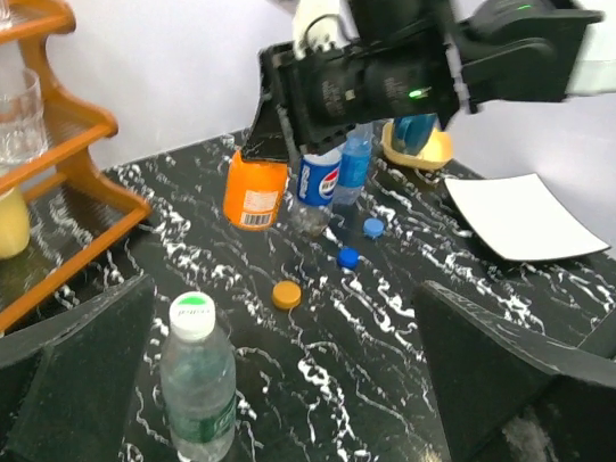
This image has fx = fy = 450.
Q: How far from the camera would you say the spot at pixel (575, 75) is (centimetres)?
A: 29.7 centimetres
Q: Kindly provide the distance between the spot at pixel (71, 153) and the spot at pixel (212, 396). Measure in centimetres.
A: 38.3 centimetres
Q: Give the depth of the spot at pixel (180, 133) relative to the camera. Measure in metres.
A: 0.846 metres
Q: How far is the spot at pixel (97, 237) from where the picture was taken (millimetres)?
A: 658 millimetres
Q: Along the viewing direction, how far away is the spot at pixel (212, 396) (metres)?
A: 0.350 metres
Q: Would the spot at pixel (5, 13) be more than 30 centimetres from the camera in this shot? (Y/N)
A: Y
